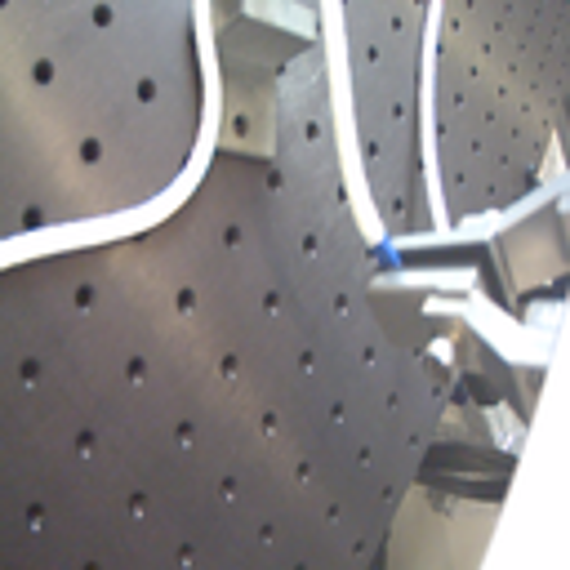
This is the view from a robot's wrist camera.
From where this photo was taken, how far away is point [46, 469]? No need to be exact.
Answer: 13 cm
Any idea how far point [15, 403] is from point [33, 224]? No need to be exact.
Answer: 5 cm
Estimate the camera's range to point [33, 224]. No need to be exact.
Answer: 14 cm
